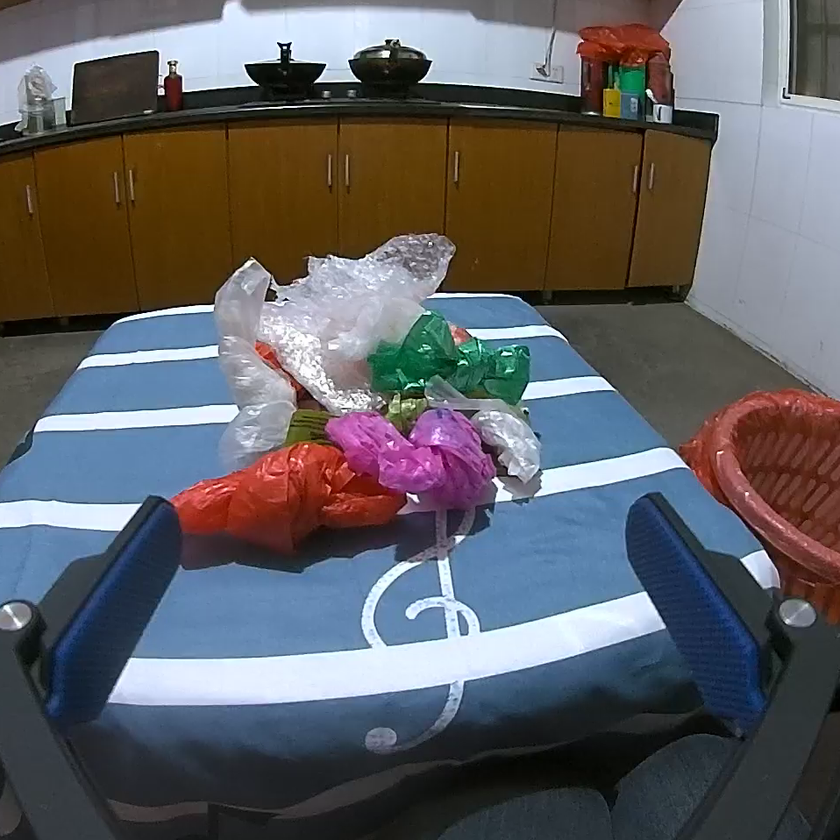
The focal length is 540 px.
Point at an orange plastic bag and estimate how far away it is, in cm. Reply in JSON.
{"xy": [300, 487], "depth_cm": 28.8}
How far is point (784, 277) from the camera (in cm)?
159.4
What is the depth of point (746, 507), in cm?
32.2
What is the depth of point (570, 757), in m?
0.217
